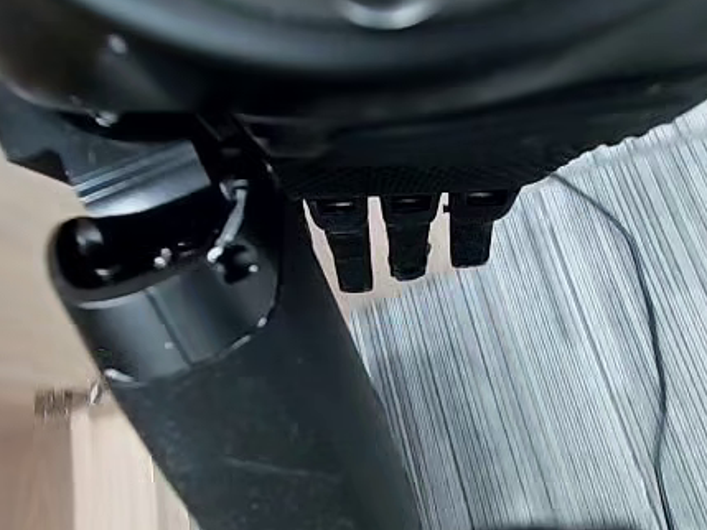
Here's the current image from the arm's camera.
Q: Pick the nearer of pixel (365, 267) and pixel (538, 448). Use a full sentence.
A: When pixel (365, 267) and pixel (538, 448) are compared by distance to the camera, the closer is pixel (365, 267).
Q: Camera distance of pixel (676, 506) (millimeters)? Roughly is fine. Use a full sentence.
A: Looking through the camera, pixel (676, 506) is about 492mm away.
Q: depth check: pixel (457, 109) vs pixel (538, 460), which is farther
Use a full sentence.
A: Between pixel (457, 109) and pixel (538, 460), the more distant from the lens is pixel (538, 460).
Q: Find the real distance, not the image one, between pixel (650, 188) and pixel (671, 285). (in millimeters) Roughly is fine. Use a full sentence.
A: The distance separating pixel (650, 188) and pixel (671, 285) is roughly 119mm.
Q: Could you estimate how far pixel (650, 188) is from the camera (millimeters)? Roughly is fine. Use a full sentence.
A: The image puts pixel (650, 188) at a depth of 607mm.
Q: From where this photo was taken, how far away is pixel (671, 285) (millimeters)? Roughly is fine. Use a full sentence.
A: The camera sees pixel (671, 285) at a depth of 565mm.
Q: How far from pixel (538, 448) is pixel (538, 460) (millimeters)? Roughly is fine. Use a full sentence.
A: A string stretched from pixel (538, 460) to pixel (538, 448) would measure 12mm.
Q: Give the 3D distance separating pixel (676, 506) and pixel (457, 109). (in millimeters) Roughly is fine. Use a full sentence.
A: Pixel (676, 506) and pixel (457, 109) are 596mm apart.
